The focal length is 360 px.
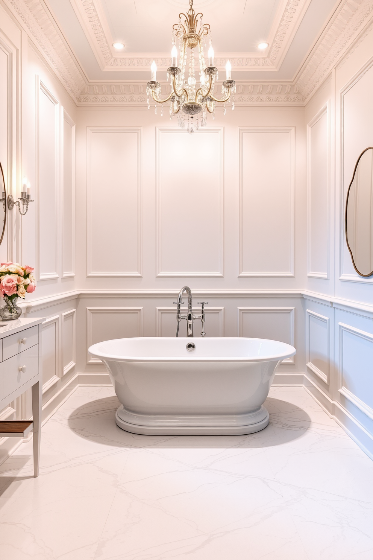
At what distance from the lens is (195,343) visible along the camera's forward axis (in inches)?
120

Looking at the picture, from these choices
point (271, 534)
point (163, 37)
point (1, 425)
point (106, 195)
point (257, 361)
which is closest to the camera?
point (271, 534)

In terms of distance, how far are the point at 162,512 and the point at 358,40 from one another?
9.78ft

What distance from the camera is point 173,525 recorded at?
1559 millimetres

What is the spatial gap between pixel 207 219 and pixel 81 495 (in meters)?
2.41

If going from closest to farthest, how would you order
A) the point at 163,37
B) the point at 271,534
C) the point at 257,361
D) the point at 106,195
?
the point at 271,534, the point at 257,361, the point at 163,37, the point at 106,195

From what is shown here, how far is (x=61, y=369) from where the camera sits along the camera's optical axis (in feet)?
9.77

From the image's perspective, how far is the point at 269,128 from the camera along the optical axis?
338cm

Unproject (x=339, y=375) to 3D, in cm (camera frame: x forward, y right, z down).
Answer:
(264, 112, 70)

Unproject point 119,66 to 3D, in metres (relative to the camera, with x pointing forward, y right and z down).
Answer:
(3.08, -0.57, -1.82)

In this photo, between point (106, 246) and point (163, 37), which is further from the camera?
point (106, 246)

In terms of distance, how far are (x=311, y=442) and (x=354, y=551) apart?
908 mm

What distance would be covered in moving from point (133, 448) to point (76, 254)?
1880mm

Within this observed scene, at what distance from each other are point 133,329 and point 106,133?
1.86m

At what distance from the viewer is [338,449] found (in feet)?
7.31

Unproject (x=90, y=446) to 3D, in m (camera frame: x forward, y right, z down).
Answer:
(2.26, -0.60, 1.04)

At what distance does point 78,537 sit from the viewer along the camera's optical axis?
4.90 ft

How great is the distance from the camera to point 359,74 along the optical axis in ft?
7.65

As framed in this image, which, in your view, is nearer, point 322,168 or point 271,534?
point 271,534

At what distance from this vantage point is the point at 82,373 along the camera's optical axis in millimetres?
3408

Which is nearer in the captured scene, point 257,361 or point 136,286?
point 257,361

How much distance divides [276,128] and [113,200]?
66.1 inches

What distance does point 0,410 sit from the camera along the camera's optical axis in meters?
1.66
